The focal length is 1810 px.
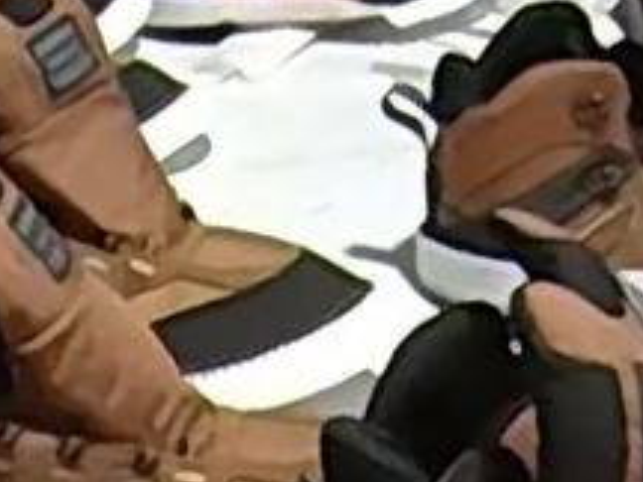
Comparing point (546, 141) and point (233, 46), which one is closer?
point (546, 141)

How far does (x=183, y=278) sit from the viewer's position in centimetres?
80.9

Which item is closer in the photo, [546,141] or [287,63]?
[546,141]

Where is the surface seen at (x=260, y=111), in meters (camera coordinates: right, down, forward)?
(-0.040, -0.086, 1.201)

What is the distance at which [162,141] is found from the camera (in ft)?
3.426

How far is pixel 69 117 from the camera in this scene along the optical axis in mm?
796

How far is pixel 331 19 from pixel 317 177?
24.8 cm

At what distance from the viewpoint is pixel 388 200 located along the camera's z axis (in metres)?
1.056

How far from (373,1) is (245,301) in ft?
1.797

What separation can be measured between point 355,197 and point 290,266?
25.4 centimetres

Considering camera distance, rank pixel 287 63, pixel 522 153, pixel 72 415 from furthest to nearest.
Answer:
pixel 287 63
pixel 522 153
pixel 72 415

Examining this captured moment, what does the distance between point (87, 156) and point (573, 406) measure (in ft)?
1.233

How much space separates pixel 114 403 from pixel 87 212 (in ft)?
0.546

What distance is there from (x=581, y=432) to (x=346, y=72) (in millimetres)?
810

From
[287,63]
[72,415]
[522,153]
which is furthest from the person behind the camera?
[287,63]

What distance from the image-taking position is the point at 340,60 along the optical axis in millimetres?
1270

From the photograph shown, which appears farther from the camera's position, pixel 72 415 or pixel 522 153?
pixel 522 153

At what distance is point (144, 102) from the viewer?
41.15 inches

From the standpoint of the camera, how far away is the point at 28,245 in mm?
632

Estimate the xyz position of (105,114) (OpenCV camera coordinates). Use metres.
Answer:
(-0.097, -0.057, 0.810)

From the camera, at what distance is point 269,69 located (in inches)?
49.65

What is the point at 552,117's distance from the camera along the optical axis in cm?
88.0

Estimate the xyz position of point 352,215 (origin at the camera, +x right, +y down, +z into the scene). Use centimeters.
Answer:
(1.7, -1.4, 103.9)
